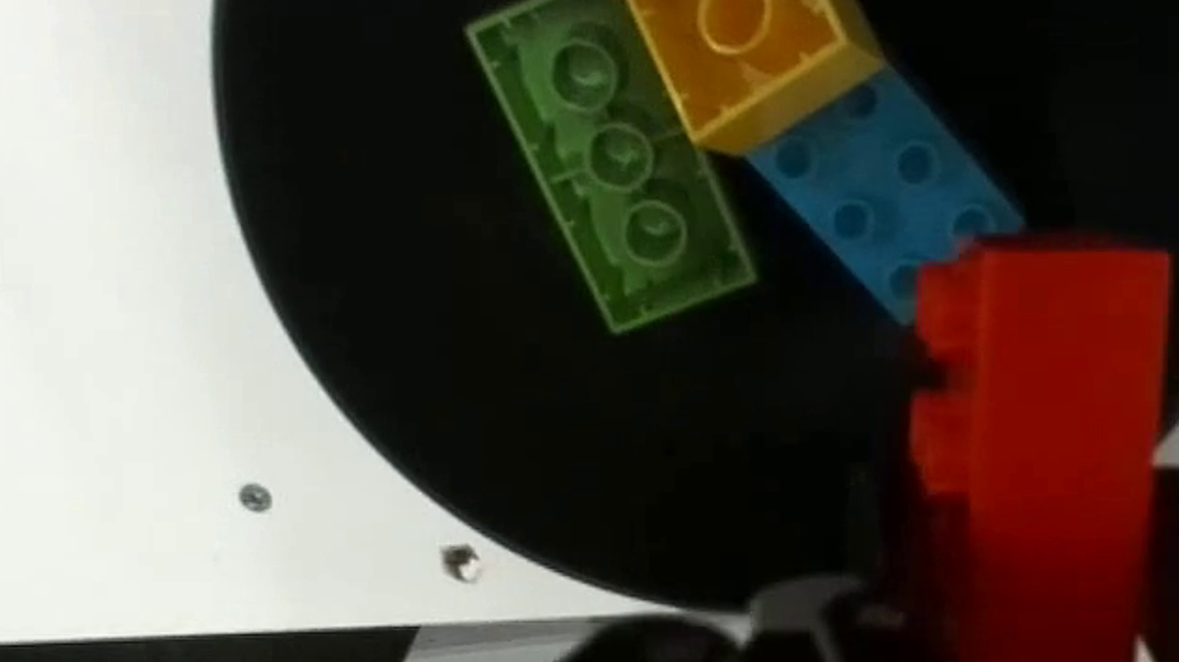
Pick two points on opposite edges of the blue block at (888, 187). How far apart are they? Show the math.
True size ≈ 3.1 cm
Endpoints: (823, 245), (952, 132)
Size in the image = √((952 − 823)² + (245 − 132)²) = 171 px
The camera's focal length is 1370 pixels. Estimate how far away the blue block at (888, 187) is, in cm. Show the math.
Distance = focal length × true size / size in the image = 1370 × 3.1 / 171 = 24.8 cm
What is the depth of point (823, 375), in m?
0.290
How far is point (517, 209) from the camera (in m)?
0.271
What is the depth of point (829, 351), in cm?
29.0
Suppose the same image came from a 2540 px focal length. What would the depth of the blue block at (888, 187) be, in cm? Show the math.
Distance = focal length × true size / size in the image = 2540 × 3.1 / 171 = 46.0 cm
